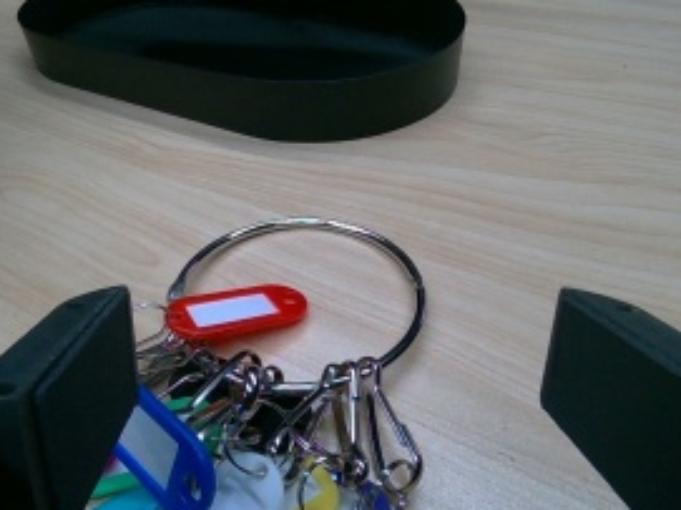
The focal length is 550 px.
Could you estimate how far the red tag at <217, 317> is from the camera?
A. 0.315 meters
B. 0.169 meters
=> B
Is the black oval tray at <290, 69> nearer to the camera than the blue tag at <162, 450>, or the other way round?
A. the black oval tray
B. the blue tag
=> B
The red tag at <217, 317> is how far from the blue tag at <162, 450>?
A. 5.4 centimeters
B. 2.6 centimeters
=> A
